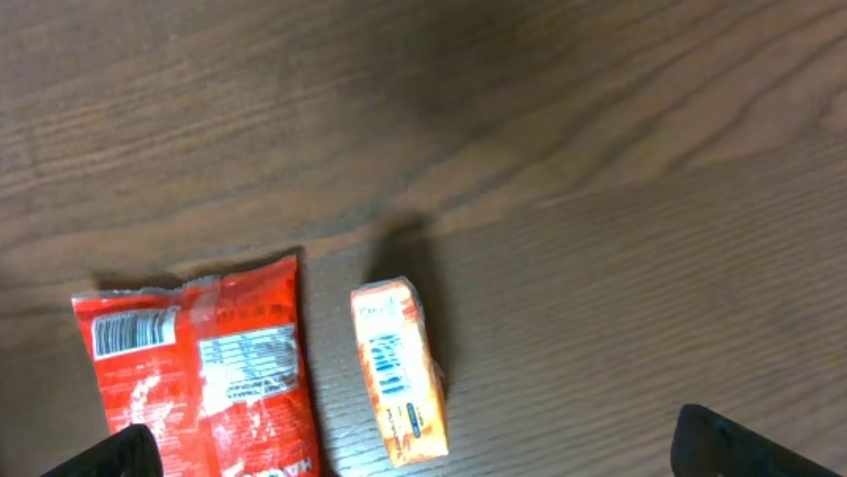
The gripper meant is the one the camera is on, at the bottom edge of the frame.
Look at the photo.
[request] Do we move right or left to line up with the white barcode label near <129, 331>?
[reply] Left.
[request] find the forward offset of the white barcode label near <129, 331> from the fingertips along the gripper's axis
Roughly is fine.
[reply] ~13 cm.
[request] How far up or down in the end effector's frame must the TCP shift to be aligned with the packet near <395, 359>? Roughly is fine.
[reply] Down by 5 cm.
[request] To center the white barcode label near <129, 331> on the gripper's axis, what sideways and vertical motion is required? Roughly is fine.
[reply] Left by 13 cm; down by 5 cm.
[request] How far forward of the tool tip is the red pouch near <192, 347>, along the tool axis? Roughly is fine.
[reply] ~12 cm.
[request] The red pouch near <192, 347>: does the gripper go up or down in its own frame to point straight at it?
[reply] Down.
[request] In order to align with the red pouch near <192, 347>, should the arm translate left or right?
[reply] Left.
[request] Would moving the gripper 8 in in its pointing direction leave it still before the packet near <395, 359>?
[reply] No.
